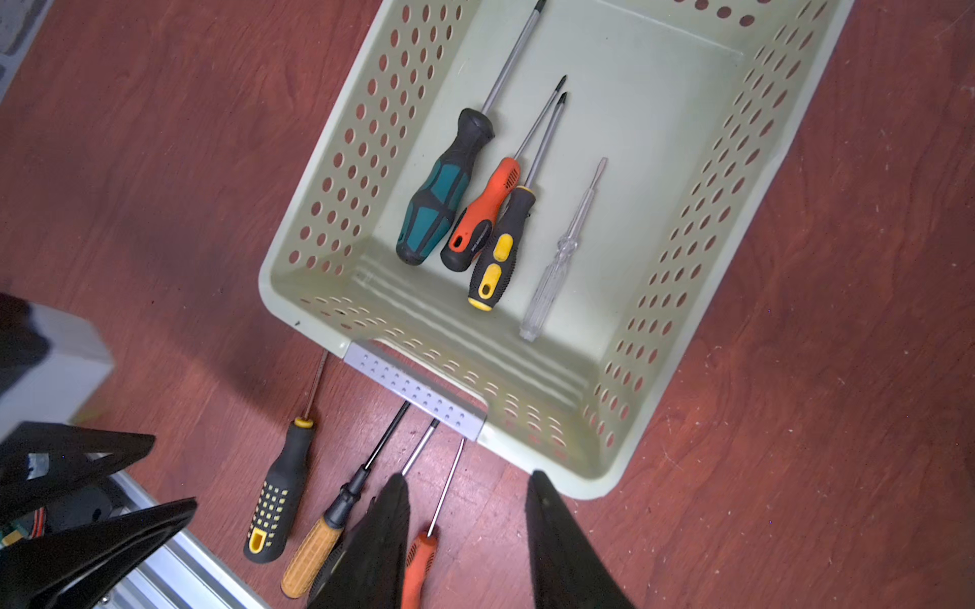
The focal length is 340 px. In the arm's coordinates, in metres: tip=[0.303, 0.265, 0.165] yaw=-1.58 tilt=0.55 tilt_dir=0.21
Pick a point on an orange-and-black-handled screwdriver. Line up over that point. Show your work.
Orange-and-black-handled screwdriver: pixel (475, 223)
Going straight down, the gripper lands at: (498, 421)
Offset right in the image: about -0.020 m
Offset up in the image: about 0.111 m
Image right, in the arm's axes = (cos(yaw), sin(yaw)) = (cos(-1.58), sin(-1.58)) = (-0.009, -1.000)
Image up, in the arm's axes = (-sin(yaw), cos(yaw)) = (1.000, -0.009)
Move = offset right * image right + offset up * image up = -0.020 * (-0.009, -1.000) + 0.111 * (1.000, -0.009) = (0.111, 0.019) m
New position = tip + move = (0.303, 0.265) + (0.111, 0.019) = (0.414, 0.284) m
Length of the move = sqrt(0.111^2 + 0.019^2) = 0.113 m
Lined up to begin with (within 0.02 m)? 0.113 >= 0.02, so no
